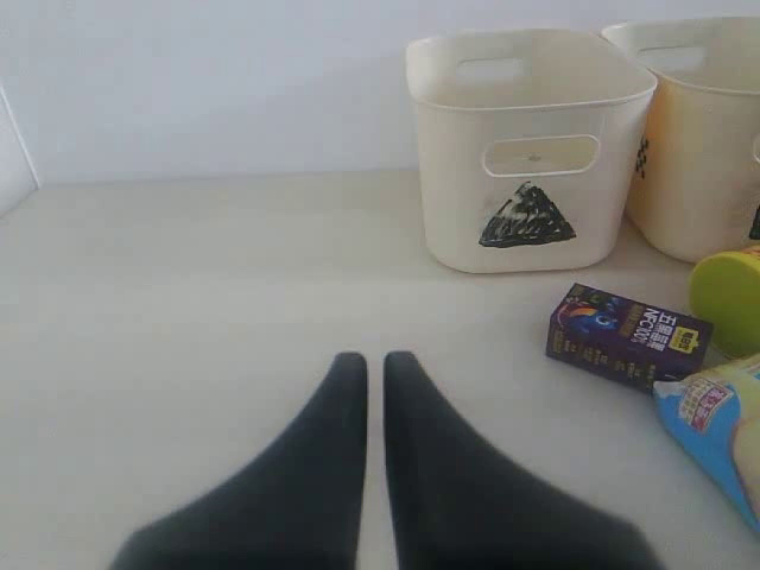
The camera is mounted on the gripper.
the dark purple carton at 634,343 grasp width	5.4 cm
